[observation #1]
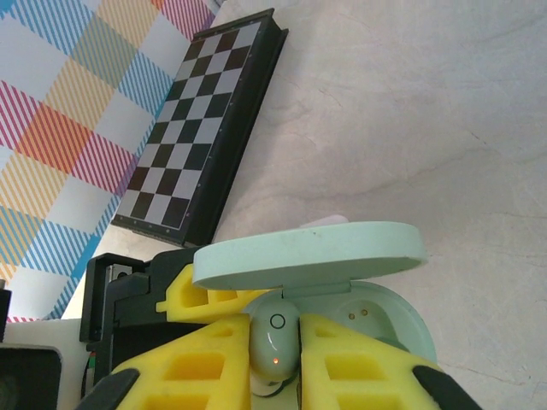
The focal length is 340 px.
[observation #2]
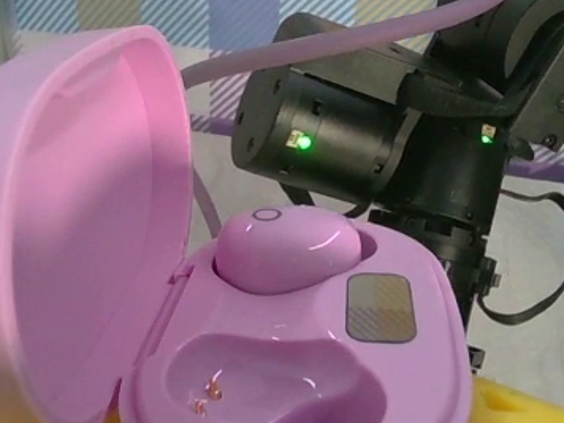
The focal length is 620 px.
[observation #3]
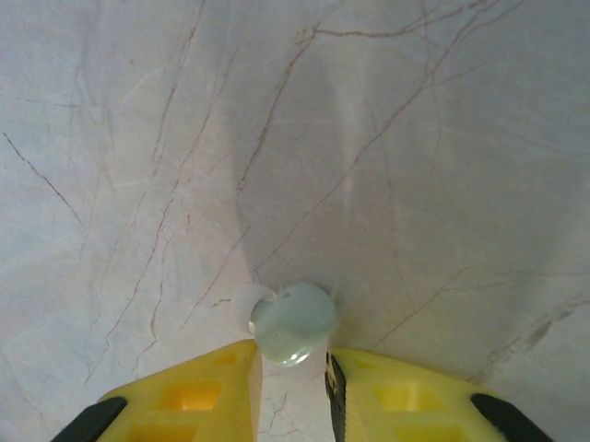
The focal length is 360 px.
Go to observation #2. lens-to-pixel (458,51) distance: 266 mm
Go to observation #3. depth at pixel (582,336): 62 mm
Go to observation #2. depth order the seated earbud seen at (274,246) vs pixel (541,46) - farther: pixel (541,46)
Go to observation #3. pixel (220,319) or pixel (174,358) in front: pixel (220,319)
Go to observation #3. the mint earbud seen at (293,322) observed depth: 83 mm
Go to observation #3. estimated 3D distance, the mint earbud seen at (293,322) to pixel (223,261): 27 mm
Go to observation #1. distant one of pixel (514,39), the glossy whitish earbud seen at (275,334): pixel (514,39)
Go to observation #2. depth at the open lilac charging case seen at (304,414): 70 mm
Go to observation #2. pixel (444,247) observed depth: 271 mm
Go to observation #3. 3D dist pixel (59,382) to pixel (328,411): 169 mm
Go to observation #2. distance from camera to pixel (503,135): 245 mm
